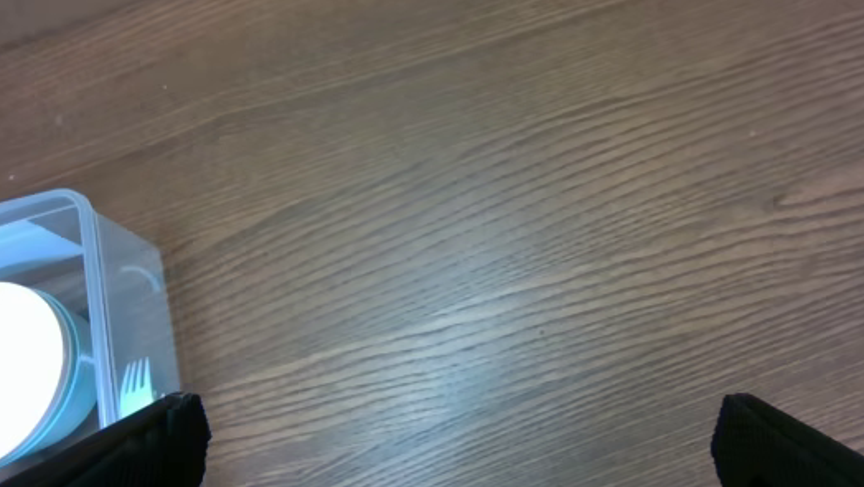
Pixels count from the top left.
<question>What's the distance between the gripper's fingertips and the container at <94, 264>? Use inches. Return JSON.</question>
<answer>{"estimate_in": 12.3}</answer>
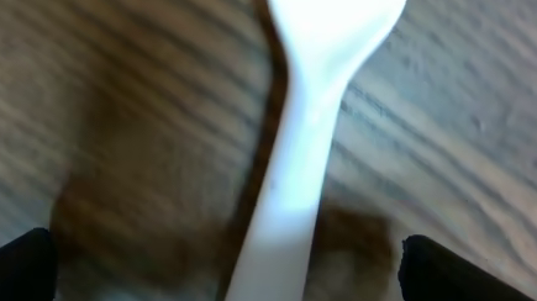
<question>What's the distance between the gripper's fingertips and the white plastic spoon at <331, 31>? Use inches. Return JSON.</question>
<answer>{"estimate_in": 2.2}</answer>
